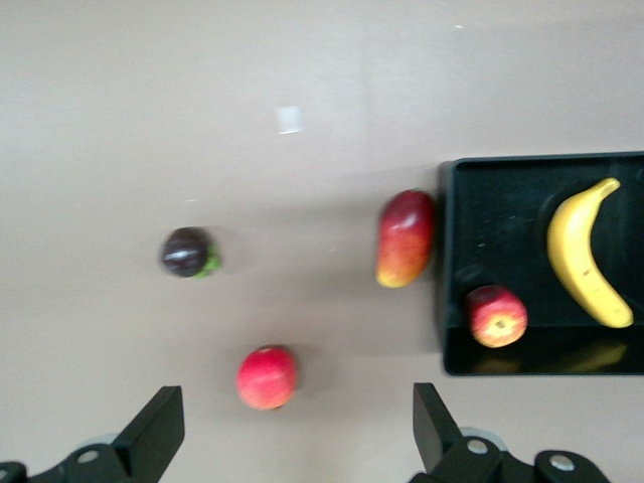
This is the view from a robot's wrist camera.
### Give the pixel coordinates of the box.
503,215

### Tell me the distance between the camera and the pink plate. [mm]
Pink plate not visible

